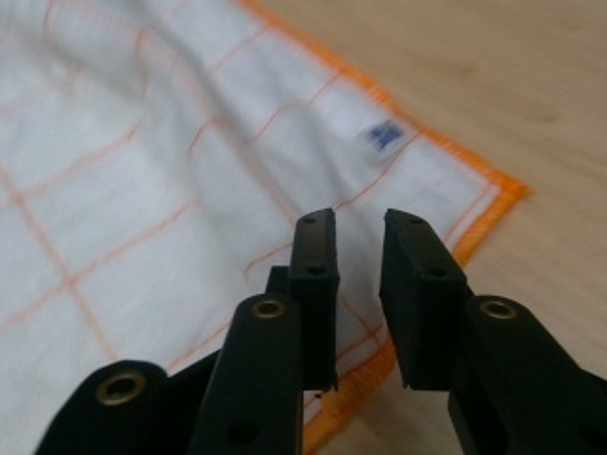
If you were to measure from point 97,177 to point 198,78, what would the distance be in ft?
0.205

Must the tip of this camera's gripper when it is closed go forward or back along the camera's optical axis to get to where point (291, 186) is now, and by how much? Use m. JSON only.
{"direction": "forward", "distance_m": 0.046}

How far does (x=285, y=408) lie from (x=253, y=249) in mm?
98

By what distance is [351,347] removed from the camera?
0.130 m

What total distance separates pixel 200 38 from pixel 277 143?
76 millimetres

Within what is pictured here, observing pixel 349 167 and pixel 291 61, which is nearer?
pixel 349 167

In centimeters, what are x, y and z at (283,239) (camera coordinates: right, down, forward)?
(-0.7, 0.4, 14.6)

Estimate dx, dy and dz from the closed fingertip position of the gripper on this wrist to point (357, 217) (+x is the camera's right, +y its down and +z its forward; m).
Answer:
(0.007, -0.010, 0.040)

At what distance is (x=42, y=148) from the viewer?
0.556 ft

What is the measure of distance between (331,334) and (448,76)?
154 mm

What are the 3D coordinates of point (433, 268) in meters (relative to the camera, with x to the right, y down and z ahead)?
(0.024, 0.008, 0.076)

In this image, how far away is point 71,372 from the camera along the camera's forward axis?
0.128m

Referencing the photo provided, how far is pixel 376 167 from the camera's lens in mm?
163

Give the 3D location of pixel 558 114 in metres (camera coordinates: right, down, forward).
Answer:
(0.111, -0.049, 0.175)

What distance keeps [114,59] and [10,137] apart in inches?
2.23

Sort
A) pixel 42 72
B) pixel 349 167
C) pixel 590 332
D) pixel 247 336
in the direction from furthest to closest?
pixel 42 72 → pixel 349 167 → pixel 590 332 → pixel 247 336

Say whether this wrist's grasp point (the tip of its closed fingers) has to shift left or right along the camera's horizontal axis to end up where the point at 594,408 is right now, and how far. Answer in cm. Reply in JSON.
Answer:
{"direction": "right", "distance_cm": 2.2}

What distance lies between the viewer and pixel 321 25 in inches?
8.04

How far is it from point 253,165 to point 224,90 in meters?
0.045

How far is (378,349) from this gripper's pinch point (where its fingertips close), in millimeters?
38

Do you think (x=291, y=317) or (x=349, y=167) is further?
(x=349, y=167)

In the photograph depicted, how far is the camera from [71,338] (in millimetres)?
133

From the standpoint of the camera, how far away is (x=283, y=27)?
0.667 feet

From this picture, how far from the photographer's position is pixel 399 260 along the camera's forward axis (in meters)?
0.087

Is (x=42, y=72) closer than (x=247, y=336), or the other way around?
(x=247, y=336)

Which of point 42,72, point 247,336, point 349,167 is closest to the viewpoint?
point 247,336

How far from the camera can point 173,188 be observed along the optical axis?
15.9 centimetres
